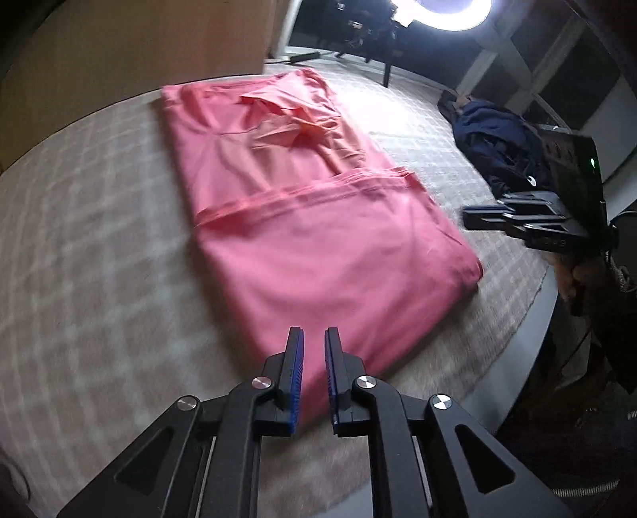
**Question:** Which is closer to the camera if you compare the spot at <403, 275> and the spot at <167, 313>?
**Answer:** The spot at <167, 313> is closer.

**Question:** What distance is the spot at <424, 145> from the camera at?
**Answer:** Approximately 33.4cm.

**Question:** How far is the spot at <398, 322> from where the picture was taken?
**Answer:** 17.5cm, roughly.

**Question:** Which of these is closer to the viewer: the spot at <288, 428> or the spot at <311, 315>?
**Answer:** The closer one is the spot at <288, 428>.

